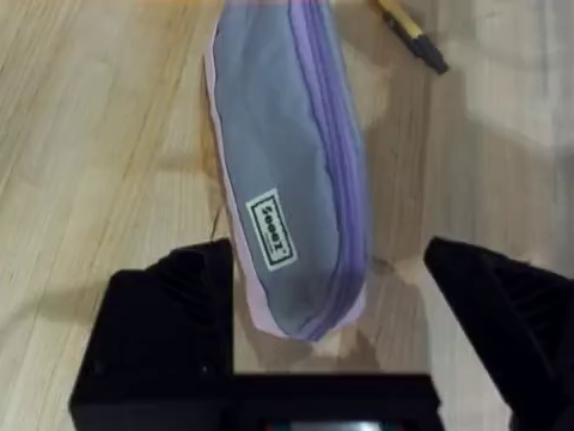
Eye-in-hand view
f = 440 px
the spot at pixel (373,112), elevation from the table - 0.0 centimeters.
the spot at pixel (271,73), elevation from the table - 8.5 centimeters.
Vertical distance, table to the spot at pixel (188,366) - 18.6 centimeters.
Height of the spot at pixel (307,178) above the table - 8.6 centimeters.
